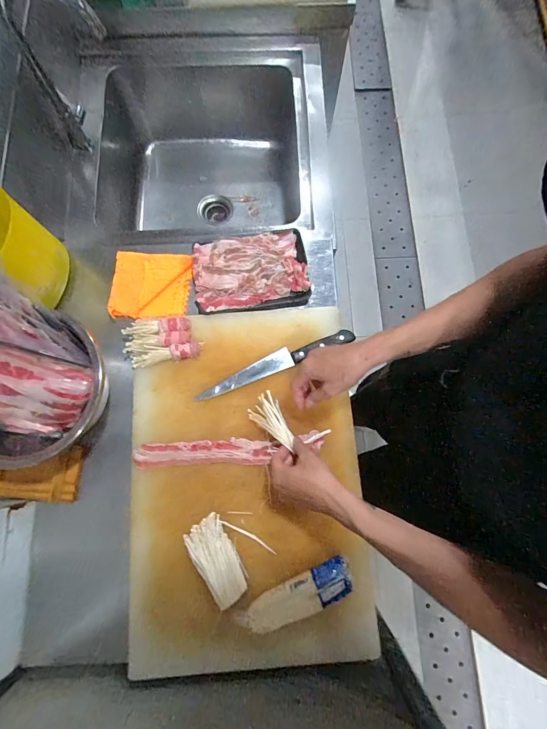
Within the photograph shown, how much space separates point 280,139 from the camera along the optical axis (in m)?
1.081

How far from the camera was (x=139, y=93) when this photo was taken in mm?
998

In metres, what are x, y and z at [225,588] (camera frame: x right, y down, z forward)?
(-0.072, 0.337, 0.503)

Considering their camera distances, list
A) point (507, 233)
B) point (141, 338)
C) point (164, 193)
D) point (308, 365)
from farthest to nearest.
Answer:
point (507, 233) > point (164, 193) > point (141, 338) > point (308, 365)

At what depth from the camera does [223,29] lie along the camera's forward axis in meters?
0.867

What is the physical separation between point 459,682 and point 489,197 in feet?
6.519

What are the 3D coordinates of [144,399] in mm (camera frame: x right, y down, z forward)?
(-232, 63, 604)

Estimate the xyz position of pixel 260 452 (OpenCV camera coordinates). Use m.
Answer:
(-0.024, 0.154, 0.590)

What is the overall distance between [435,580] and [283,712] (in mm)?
315

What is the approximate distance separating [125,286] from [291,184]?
0.707 meters

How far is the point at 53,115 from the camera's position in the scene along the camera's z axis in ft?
2.456

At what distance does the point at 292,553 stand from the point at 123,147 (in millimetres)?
1216

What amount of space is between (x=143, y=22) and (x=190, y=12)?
12.0cm

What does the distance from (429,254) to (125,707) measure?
5.700 feet

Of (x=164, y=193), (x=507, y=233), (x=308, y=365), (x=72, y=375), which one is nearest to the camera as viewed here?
(x=308, y=365)

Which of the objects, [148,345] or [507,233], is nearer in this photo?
[148,345]

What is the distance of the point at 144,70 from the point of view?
0.931 meters

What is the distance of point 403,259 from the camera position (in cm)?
153.6

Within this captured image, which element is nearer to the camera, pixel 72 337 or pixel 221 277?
pixel 72 337

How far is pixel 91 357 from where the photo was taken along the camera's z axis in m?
0.579

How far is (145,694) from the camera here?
0.495 m

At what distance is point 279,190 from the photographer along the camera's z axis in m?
1.097

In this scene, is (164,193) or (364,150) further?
(364,150)
